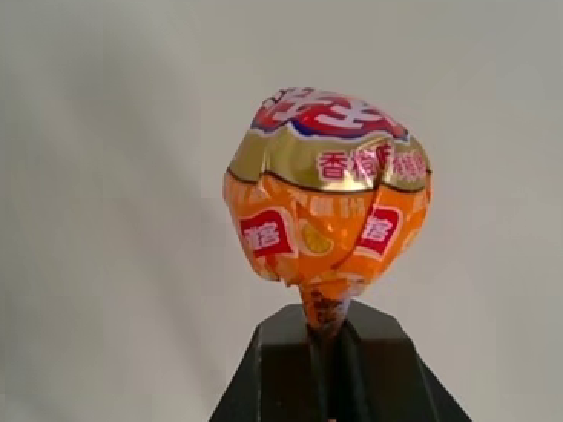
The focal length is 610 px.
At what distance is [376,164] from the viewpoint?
8.2cm

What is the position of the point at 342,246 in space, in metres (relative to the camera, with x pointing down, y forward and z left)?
(0.005, 0.080, -0.008)

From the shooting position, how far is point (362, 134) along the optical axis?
0.276 ft

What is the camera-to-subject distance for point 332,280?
8.2cm

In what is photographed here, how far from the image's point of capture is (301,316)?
3.53 inches

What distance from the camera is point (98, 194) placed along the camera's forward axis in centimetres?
14.6

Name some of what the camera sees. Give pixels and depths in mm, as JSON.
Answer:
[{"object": "orange-wrapped lollipop", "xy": [327, 206], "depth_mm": 79}]

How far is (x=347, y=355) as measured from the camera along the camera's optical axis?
80 mm

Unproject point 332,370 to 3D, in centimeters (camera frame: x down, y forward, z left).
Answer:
(2.3, 8.5, -0.7)

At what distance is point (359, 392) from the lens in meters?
0.073

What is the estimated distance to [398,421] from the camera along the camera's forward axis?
0.220 ft
